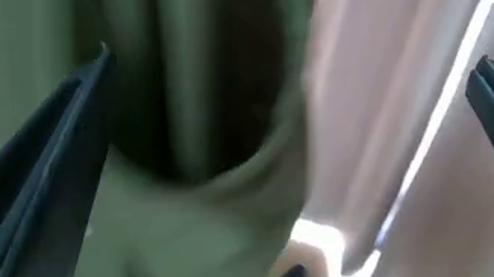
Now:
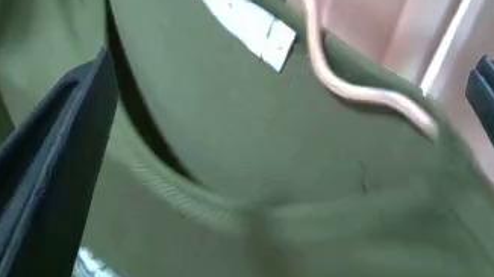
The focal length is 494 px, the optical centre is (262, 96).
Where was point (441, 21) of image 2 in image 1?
out of view
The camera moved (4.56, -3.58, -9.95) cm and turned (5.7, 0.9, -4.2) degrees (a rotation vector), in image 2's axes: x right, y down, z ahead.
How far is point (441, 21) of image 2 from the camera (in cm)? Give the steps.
Same point in image 1: out of view, so can't triangulate
Depth ≈ 68.1 cm
